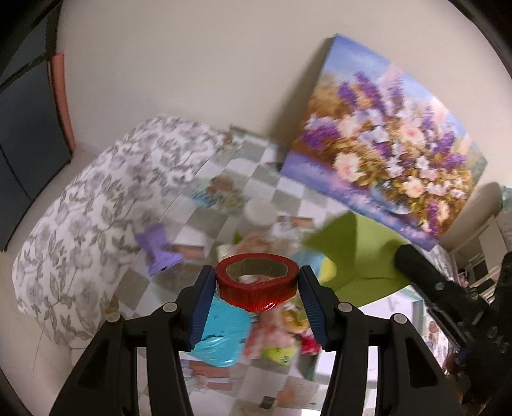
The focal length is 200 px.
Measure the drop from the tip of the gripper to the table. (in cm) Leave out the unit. 19.5
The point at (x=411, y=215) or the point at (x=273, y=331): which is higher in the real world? point at (x=411, y=215)
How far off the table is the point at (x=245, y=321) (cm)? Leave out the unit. 8.3
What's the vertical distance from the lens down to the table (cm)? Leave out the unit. 31.9
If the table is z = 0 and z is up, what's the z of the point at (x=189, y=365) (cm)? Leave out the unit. 0.0
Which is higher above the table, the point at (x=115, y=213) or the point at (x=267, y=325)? point at (x=267, y=325)
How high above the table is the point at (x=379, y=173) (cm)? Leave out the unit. 11.9
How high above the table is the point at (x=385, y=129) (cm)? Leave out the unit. 22.0
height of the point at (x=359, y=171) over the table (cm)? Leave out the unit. 9.7
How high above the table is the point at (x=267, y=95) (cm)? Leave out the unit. 14.6
